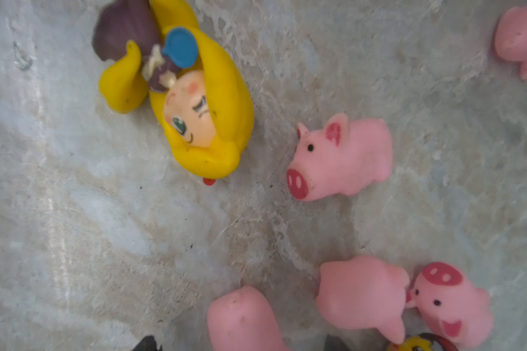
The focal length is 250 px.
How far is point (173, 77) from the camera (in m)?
0.08
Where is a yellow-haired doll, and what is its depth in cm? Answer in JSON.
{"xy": [171, 62], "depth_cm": 8.0}
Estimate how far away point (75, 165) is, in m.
0.10
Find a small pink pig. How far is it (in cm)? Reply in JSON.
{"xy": [344, 156], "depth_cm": 9.6}
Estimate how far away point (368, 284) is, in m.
0.12
